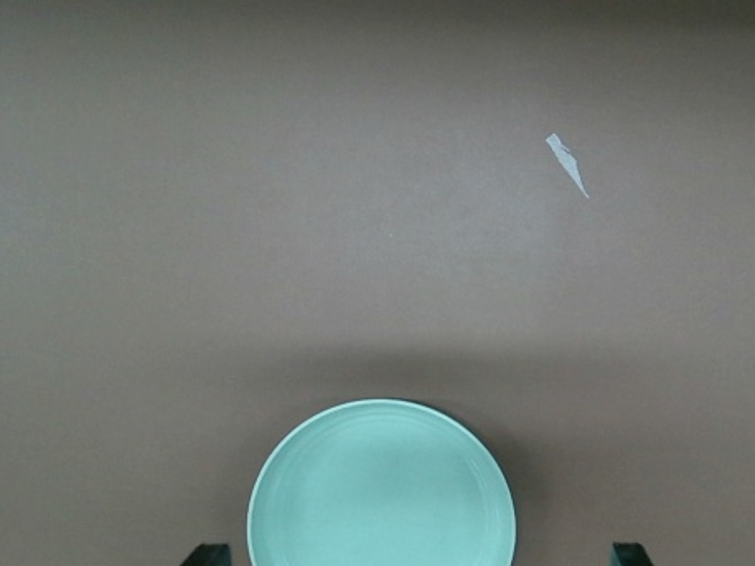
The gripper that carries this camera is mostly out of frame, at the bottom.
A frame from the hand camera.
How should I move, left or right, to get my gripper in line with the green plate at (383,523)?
My answer: left.
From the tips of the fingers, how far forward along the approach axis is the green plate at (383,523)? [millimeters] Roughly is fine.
318 mm from the fingertips.
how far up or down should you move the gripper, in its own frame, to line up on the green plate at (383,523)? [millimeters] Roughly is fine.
It's 127 mm down in the gripper's frame.
